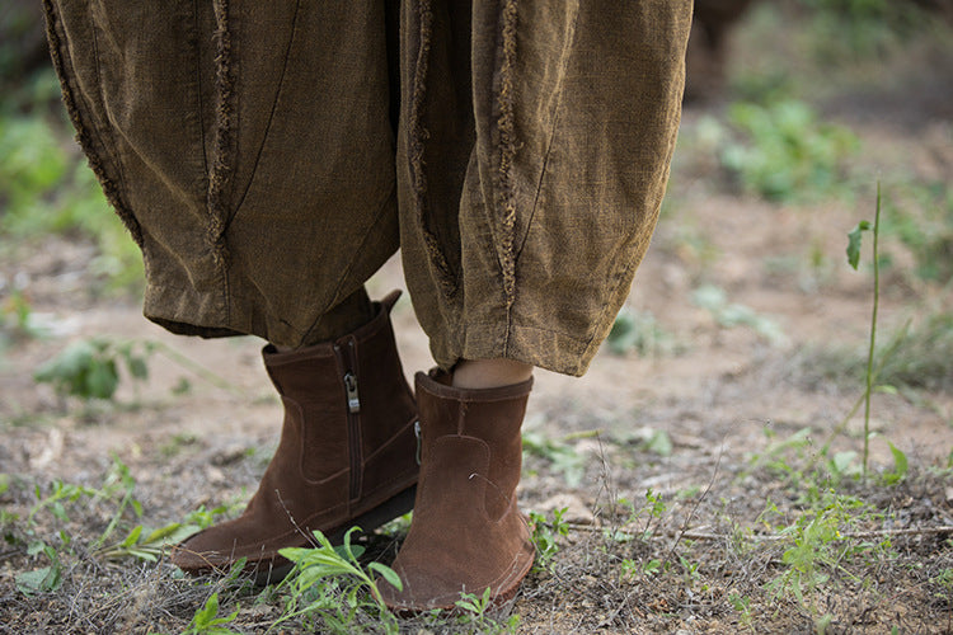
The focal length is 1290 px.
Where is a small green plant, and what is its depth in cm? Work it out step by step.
Position in the image: (873, 313)
Opposite edges: (865, 478), (878, 183)
Size in pixels = √((878 - 865)² + (478 - 183)²) = 295 px
True size ≈ 23.5 cm
Depth = focal length · true size / size in pixels = 1290 · 23.5 / 295 = 102.8 cm
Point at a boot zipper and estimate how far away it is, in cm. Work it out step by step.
Position in the image: (352, 417)
Opposite edges: (348, 342), (357, 497)
Size in pixels = √((357 - 348)² + (497 - 342)²) = 155 px
True size ≈ 11.4 cm
Depth = focal length · true size / size in pixels = 1290 · 11.4 / 155 = 94.9 cm
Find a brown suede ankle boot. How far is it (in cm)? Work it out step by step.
Position in the image: (324, 452)
Opposite edges: (248, 567), (398, 292)
Size in pixels = √((398 - 248)² + (567 - 292)²) = 313 px
True size ≈ 23.0 cm
Depth = focal length · true size / size in pixels = 1290 · 23.0 / 313 = 94.8 cm
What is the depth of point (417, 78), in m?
0.808
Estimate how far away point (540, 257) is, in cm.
80.1
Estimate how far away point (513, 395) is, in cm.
88.7
